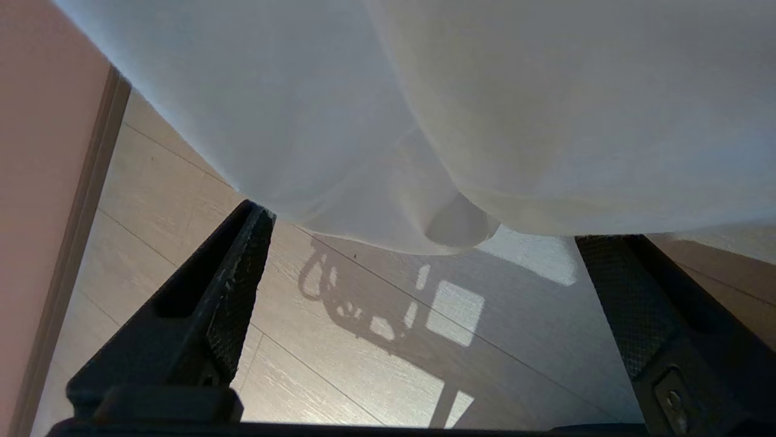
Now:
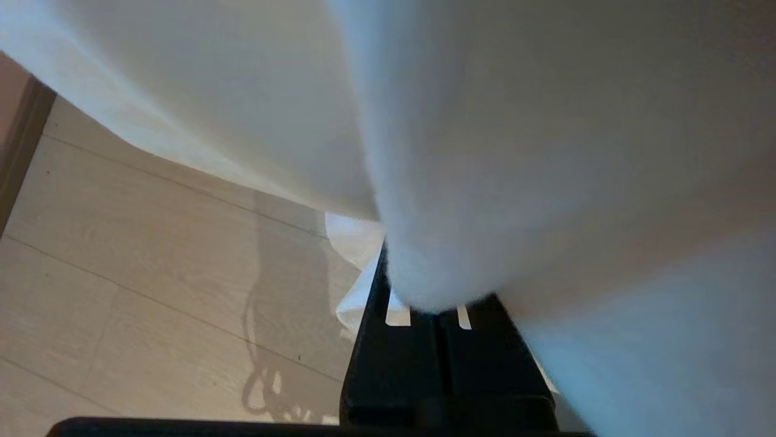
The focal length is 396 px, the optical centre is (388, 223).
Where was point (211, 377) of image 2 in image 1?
[274, 263]
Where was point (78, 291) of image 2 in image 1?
[171, 172]
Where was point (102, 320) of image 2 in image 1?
[188, 200]
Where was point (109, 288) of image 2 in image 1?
[194, 171]
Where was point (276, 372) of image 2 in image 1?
[332, 268]
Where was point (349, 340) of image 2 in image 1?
[403, 243]
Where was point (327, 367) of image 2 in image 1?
[379, 267]
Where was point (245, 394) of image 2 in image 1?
[302, 283]
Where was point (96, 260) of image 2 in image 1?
[184, 143]
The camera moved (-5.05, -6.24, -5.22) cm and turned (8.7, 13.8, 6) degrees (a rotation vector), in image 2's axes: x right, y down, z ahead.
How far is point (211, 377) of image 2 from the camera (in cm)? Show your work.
Same point in image 1: (274, 263)
Lens distortion: small
Corrected for the turn = (274, 263) rotated by (-8.7, -13.8, -6) degrees = (164, 352)
Disparity in x = 164 - 211 = -47 px
Pixels from centre = 164 - 388 = -224 px
Depth = (focal length * move right - pixels from centre * move ahead) / disparity = (396 * (-5.05) - (-224) * (-5.22)) / (-47) = (-1999.8 - 1169.28) / (-47) = -3169.08 / (-47) = 67.4 cm
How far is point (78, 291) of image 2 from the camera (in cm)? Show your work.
Same point in image 1: (171, 172)
Lens distortion: small
Corrected for the turn = (171, 172) rotated by (-8.7, -13.8, -6) degrees = (24, 262)
Disparity in x = 24 - 78 = -54 px
Pixels from centre = 24 - 388 = -364 px
Depth = (focal length * move right - pixels from centre * move ahead) / disparity = (396 * (-5.05) - (-364) * (-5.22)) / (-54) = (-1999.8 - 1900.08) / (-54) = -3899.88 / (-54) = 72.2 cm
